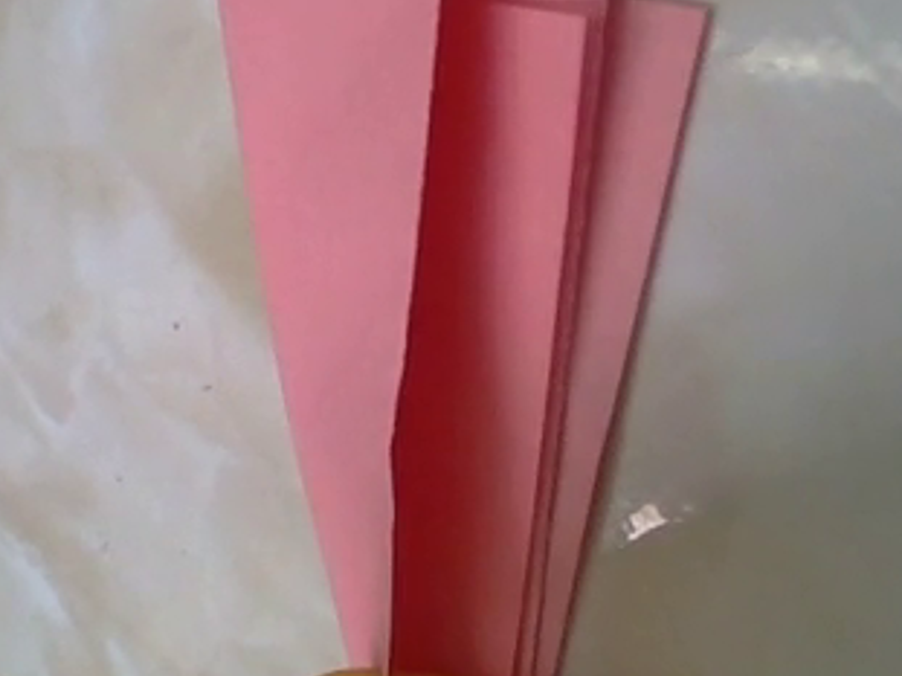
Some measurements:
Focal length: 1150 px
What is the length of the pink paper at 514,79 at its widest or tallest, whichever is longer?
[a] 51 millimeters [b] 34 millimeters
a
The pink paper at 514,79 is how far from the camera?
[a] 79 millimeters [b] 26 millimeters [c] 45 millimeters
a
